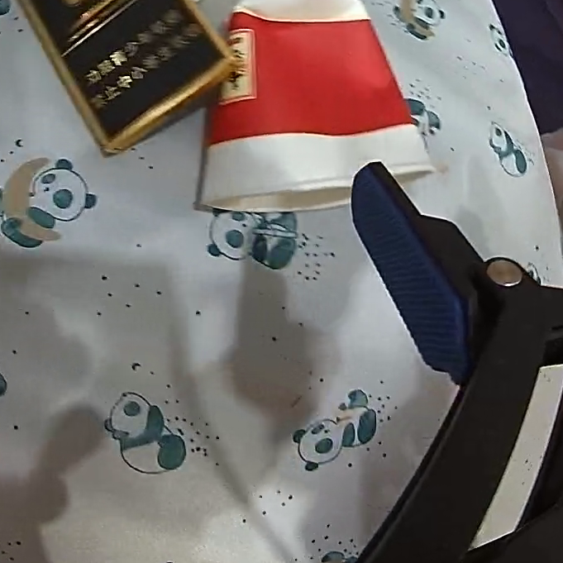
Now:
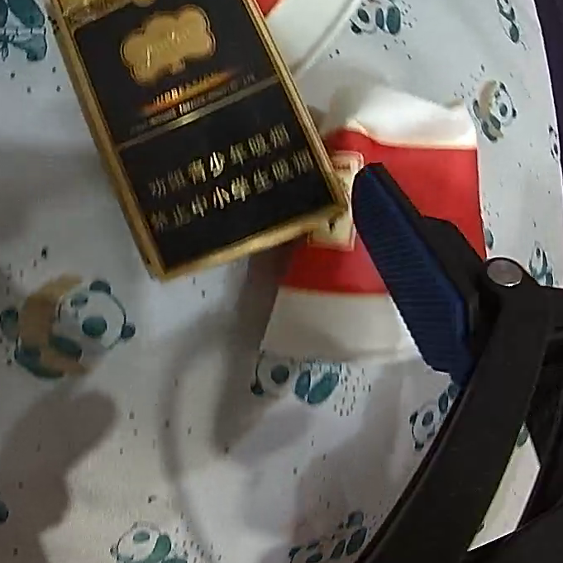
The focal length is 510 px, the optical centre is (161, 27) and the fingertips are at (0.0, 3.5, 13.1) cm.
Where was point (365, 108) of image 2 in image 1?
out of view
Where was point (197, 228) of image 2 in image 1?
[126, 99]
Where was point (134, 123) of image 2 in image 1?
[71, 35]
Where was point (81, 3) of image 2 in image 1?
out of view
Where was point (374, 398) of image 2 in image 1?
[340, 266]
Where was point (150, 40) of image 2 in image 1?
out of view
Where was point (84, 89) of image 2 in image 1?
[35, 20]
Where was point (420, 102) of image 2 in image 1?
out of view
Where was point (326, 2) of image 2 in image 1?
out of view
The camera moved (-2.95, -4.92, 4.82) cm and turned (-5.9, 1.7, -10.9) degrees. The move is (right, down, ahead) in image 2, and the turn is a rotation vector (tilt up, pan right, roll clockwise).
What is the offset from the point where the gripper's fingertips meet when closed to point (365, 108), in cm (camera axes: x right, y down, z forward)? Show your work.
Same point in image 1: out of view, so can't triangulate
Estimated depth ≈ 14.0 cm
Right of the camera ≈ 6.0 cm
Down from the camera ≈ 2.4 cm
Offset = (right, down, depth) − fingertips = (6.0, 2.4, 14.0) − (0.0, 3.5, 13.1) = (6.0, -1.1, 0.9) cm
Would closing now pinch that exact spot? no
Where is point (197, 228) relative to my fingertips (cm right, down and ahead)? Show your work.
Same point in image 1: (126, 99)
Lens distortion: significant, but it mostly cancels in the depth
With the camera's turn undone = (126, 99) rotated by (5.9, -1.7, 10.9) degrees = (103, 37)
Shift in y = 37 − 228 = -191 px
Pixels from centre = 37 − 27 = 10 px
Depth = (focal length × move down − pixels from centre × move ahead) ÷ shift = (510 × (-4.92) − 10 × 4.82) ÷ (-191) = (-2509.2 − 48.2) ÷ (-191) = -2557.4 ÷ (-191) = 13.4 cm
Right of the camera ≈ 1.0 cm
Down from the camera ≈ 5.6 cm
Offset = (right, down, depth) − fingertips = (1.0, 5.6, 13.4) − (0.0, 3.5, 13.1) = (1.0, 2.1, 0.3) cm
Would closing now pinch that exact spot? no
